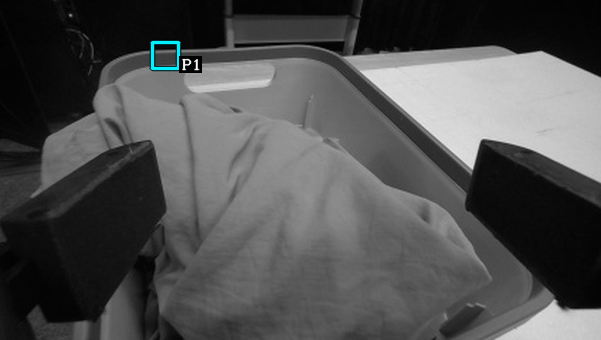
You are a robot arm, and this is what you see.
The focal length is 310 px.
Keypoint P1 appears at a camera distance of 27.4 centimeters.
